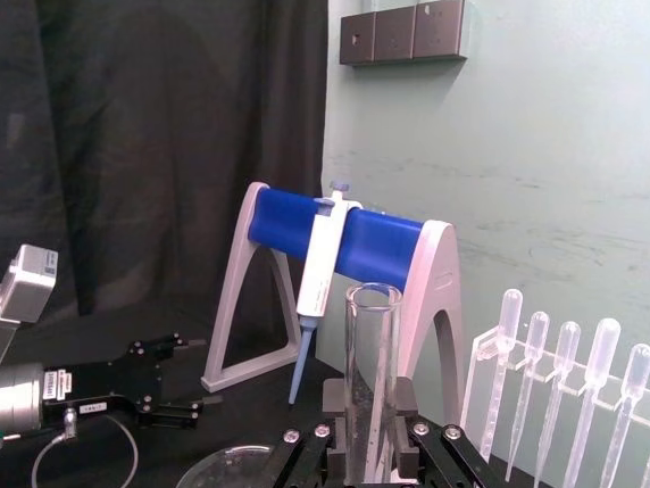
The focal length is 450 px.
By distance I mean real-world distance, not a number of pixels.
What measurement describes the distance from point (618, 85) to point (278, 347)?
633 mm

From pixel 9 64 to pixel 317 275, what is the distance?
55.8cm

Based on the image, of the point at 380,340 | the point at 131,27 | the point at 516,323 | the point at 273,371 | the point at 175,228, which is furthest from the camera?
the point at 175,228

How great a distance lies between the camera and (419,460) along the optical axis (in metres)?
0.13

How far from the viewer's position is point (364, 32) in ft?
2.80

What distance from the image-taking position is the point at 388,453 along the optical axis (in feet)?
0.47

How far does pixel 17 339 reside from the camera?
709 mm

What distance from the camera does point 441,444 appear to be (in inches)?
5.28

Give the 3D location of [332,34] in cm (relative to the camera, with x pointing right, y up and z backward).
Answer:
(1.6, 43.4, -92.9)

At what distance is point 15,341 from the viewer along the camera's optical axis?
0.70 metres

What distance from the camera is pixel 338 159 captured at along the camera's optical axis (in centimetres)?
99.6

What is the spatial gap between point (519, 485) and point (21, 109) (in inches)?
32.17

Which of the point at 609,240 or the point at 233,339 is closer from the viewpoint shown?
the point at 609,240

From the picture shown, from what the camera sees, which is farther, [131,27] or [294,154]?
[294,154]

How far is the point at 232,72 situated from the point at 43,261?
2.061ft

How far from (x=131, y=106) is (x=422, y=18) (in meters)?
0.52

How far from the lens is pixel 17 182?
0.68m

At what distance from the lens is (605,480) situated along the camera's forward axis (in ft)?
1.05

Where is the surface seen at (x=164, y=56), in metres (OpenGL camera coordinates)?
(-0.278, 0.325, -0.778)

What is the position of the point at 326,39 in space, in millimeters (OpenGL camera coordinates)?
(4, 420, -920)

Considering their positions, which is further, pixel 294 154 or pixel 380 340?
pixel 294 154

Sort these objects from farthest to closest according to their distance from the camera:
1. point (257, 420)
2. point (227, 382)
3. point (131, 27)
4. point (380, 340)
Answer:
1. point (131, 27)
2. point (227, 382)
3. point (257, 420)
4. point (380, 340)

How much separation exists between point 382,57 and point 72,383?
725mm
